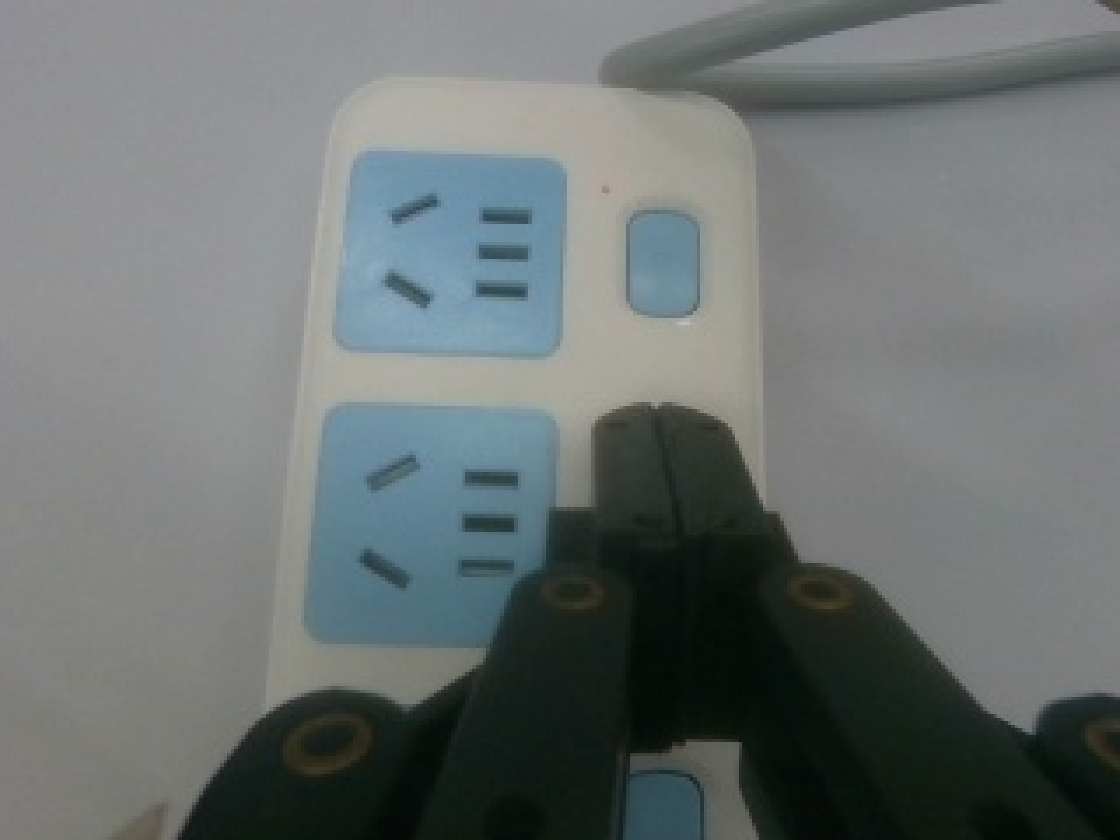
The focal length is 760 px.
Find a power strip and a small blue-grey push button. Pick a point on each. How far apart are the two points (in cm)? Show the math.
Power strip: pixel (533, 281), depth ~ 11.8 cm
Small blue-grey push button: pixel (663, 229), depth ~ 12.2 cm
Difference in the image plane ~ 2.2 cm
Depth difference = 12.2 - 11.8 = 0.4 cm
Distance = sqrt(difference in the image plane**2 + depth difference**2) = sqrt(2.2**2 + 0.4**2) = 2.2 cm
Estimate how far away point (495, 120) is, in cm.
12.4
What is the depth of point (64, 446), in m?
0.138
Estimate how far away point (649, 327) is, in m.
0.118
